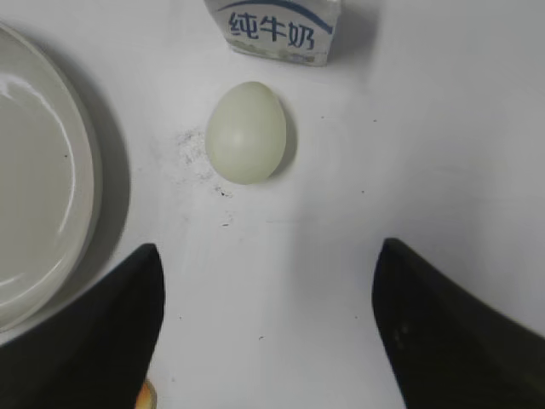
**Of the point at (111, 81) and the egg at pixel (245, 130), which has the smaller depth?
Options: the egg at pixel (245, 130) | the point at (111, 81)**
the egg at pixel (245, 130)

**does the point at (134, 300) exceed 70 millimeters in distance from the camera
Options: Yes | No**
Yes

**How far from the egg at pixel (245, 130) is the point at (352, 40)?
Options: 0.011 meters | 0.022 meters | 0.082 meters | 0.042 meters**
0.082 meters

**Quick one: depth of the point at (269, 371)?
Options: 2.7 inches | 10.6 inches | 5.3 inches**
10.6 inches

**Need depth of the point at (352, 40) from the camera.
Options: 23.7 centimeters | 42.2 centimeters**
23.7 centimeters

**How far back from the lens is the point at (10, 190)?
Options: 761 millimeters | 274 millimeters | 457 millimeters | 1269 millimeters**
274 millimeters

